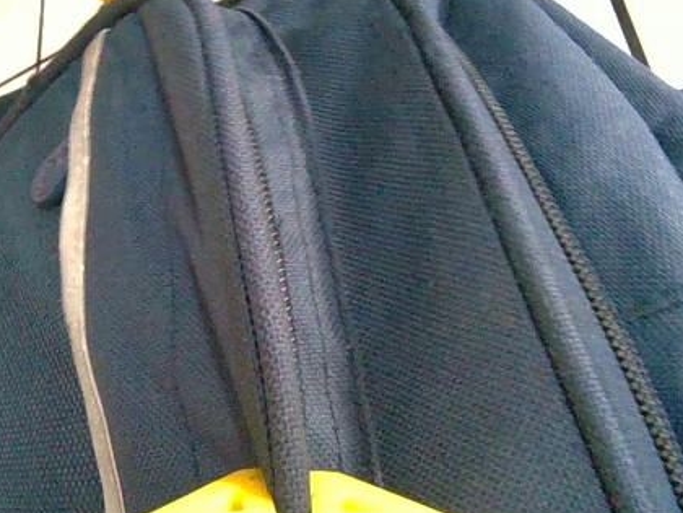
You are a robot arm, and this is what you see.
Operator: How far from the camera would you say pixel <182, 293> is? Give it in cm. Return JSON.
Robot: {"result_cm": 11.8}
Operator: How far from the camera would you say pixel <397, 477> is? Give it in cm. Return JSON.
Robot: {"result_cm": 10.2}
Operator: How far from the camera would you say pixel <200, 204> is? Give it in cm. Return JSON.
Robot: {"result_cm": 11.2}
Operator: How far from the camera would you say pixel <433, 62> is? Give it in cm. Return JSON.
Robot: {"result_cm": 12.4}
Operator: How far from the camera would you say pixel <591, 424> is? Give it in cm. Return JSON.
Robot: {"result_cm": 9.3}
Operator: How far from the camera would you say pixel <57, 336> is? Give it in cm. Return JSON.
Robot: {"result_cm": 14.3}
